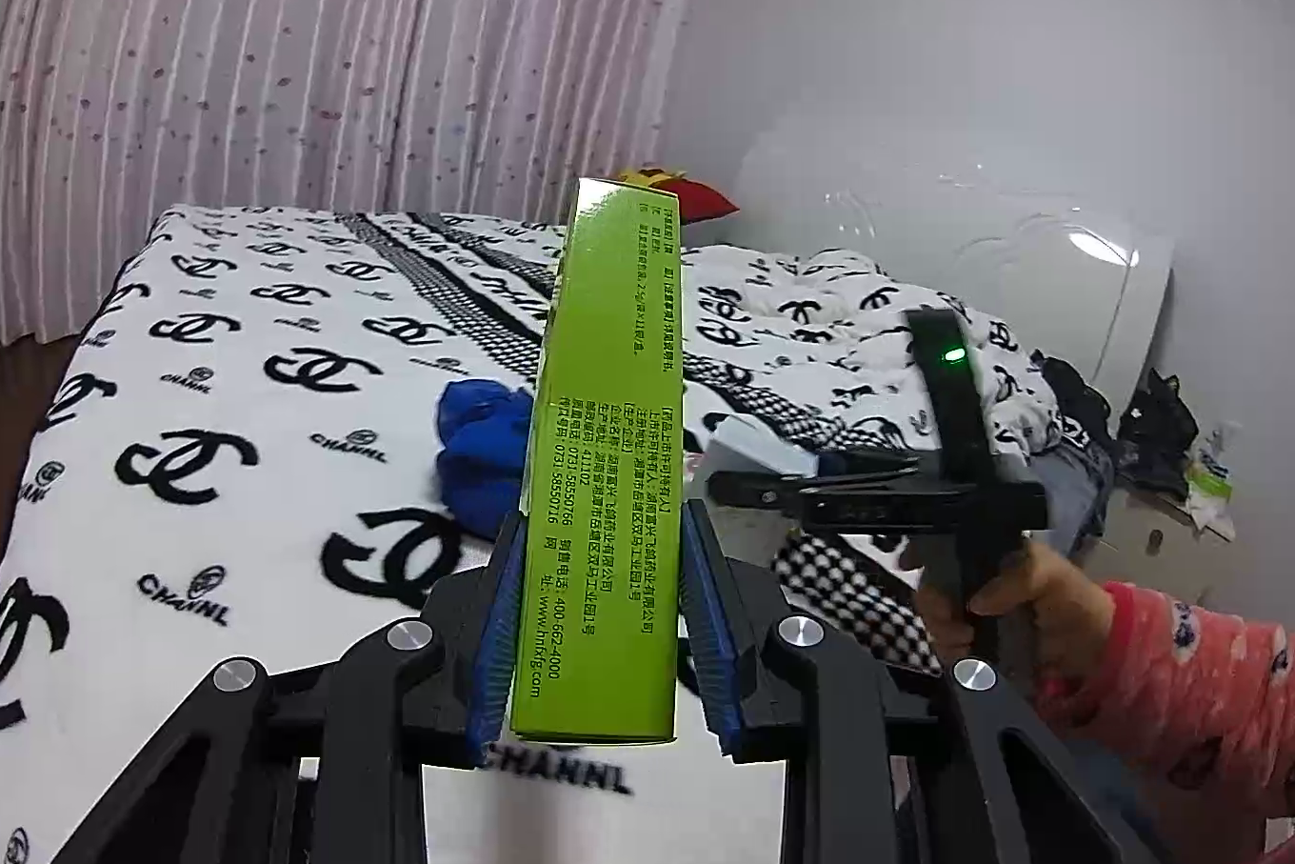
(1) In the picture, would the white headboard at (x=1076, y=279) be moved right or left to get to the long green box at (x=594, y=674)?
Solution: Left.
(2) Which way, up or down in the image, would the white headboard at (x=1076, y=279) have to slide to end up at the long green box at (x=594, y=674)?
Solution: Down.
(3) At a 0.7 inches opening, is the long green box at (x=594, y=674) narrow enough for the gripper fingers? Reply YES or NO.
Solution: NO.
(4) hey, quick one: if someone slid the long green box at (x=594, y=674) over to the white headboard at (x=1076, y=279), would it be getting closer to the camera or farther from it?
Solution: Farther.
